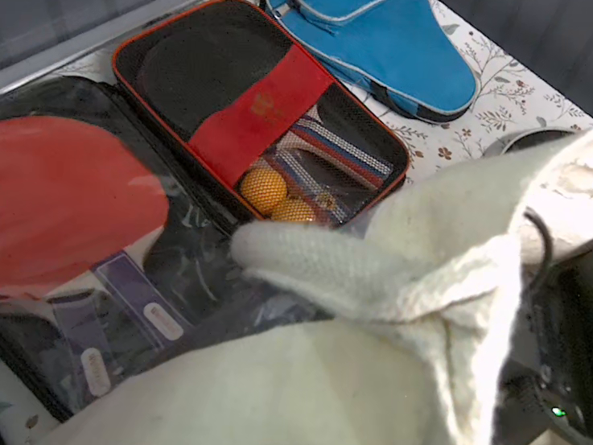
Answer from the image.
(1) Which is nearest the camera out of pixel (216,294) and pixel (403,158)? Return JSON.
Solution: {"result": "pixel (216,294)"}
(2) How long would a straight line from pixel (41,117) to pixel (216,294) be in cm? Return JSON.
Solution: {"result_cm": 20.9}
(3) What's the camera's distance to pixel (8,195) in cm? Return JSON.
Solution: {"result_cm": 48.6}
(4) What depth does the camera see pixel (102,183) at in cm? Return JSON.
Solution: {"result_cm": 50.0}
(5) How far would I have to move to get from pixel (102,183) to pixel (66,257) in a straight line in cm? Return JSON.
Solution: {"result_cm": 6.5}
(6) How far into the scene is pixel (41,117), counting from the camera in cm? Return JSON.
Solution: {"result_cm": 52.2}
(7) What's the depth of pixel (66,257) in this frame in cm? Return JSON.
Solution: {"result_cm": 46.8}
